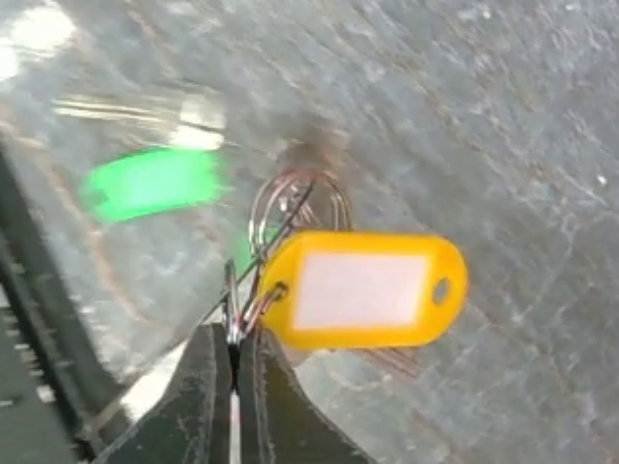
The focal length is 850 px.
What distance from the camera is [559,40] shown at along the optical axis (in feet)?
0.97

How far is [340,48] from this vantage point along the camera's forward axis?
0.994ft

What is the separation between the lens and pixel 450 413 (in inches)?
12.70

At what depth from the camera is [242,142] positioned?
1.020ft

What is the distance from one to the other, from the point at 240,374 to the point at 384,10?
0.21m

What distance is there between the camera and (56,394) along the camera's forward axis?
33.4cm

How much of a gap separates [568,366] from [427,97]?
0.11 meters

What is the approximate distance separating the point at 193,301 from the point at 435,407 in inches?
3.93

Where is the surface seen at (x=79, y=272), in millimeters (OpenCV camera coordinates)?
(-90, 16, 324)

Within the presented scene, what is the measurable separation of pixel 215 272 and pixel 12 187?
0.281ft

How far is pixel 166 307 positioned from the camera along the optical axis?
0.32 metres

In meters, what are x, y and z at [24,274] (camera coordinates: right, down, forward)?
(-0.113, 0.017, 0.329)

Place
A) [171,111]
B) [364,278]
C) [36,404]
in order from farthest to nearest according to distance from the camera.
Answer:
[36,404] > [171,111] > [364,278]

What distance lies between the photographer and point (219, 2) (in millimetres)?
303

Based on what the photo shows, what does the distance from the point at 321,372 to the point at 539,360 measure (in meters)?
0.08

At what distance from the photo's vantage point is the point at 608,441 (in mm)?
320

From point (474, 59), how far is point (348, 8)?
0.05m

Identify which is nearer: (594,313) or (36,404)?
(594,313)

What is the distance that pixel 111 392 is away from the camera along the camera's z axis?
0.33 m

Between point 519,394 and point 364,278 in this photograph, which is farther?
point 519,394

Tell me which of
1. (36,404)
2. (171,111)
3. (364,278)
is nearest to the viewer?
(364,278)

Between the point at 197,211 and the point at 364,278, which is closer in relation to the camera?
the point at 364,278

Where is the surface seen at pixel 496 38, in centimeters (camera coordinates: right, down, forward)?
(6.4, -6.7, 29.9)
